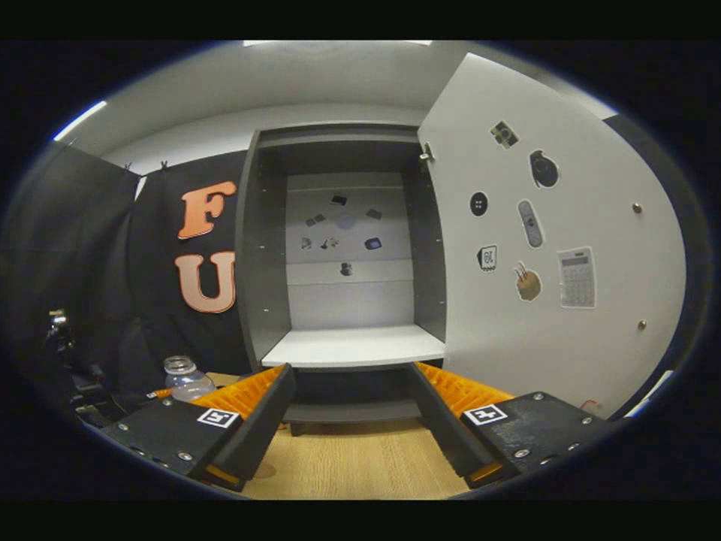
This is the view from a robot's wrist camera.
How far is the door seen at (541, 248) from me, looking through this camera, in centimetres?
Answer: The depth is 17.9 centimetres.
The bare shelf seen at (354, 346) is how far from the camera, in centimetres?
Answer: 55.1 centimetres.
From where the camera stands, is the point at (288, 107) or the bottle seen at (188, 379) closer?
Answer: That's the bottle seen at (188, 379).
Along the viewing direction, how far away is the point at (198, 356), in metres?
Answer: 0.739 metres from the camera.
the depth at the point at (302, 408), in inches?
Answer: Somewhere near 22.2 inches.
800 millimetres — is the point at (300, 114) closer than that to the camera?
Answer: No.
